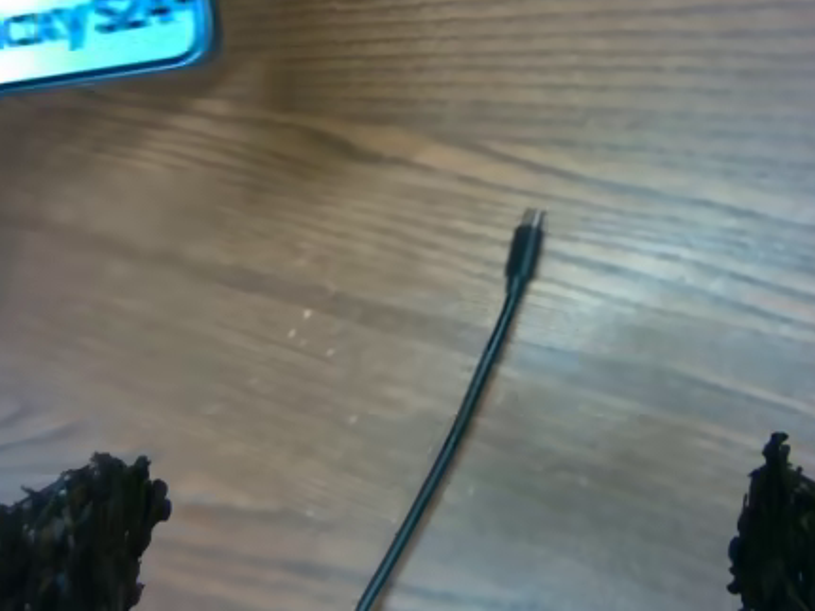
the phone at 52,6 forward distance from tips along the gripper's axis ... 82mm
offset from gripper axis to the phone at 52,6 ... left by 94mm, then up by 68mm
